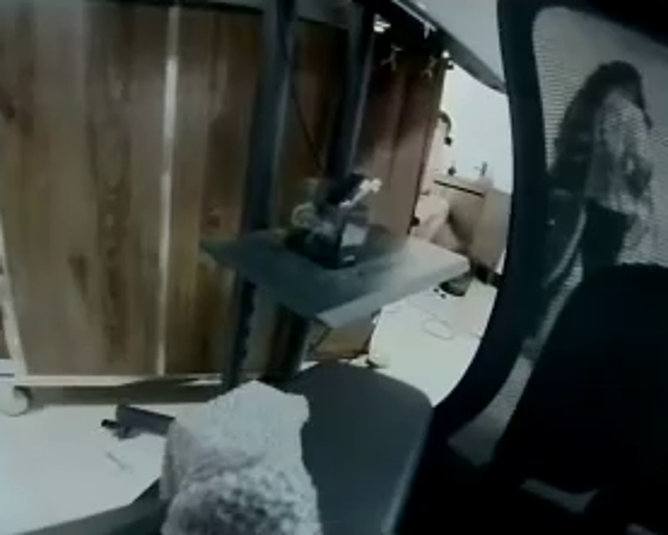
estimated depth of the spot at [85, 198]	62 cm
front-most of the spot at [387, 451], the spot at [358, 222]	The spot at [387, 451]
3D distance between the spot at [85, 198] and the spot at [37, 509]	69 cm
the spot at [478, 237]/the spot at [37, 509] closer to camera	The spot at [37, 509]
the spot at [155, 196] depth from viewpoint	69 cm
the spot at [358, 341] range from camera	121 cm
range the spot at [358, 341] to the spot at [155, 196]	79 cm
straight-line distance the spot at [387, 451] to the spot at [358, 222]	42 cm
